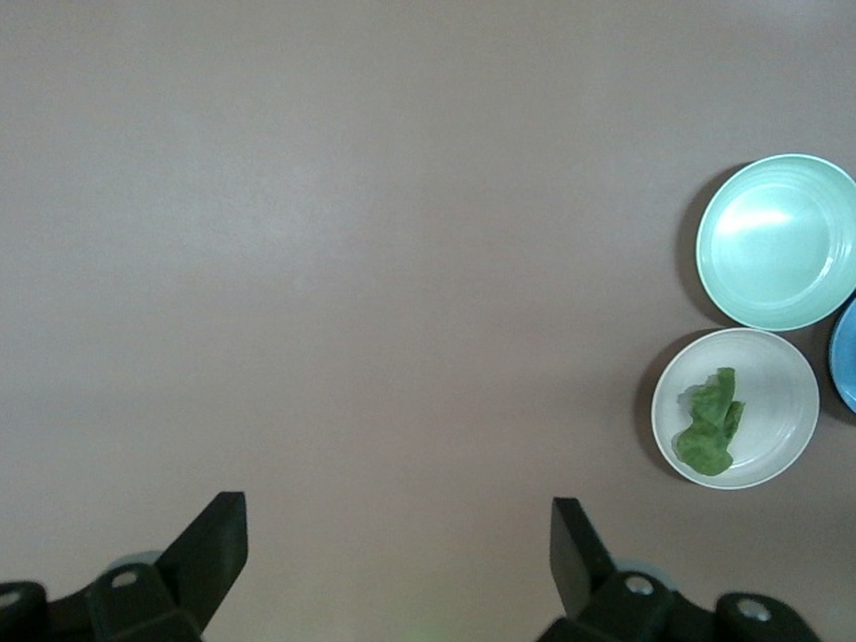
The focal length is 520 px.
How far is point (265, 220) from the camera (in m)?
0.61
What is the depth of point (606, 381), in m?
0.63
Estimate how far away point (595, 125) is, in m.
0.59
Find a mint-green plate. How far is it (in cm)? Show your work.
Location: (777, 230)
Endpoints: (776, 157), (776, 331)
Apparent span = 331 − 157 = 174 px
True span ≈ 19.7 cm
Distance from the camera = focal length × true span ÷ apparent span = 520 × 19.7 ÷ 174 = 58.9 cm
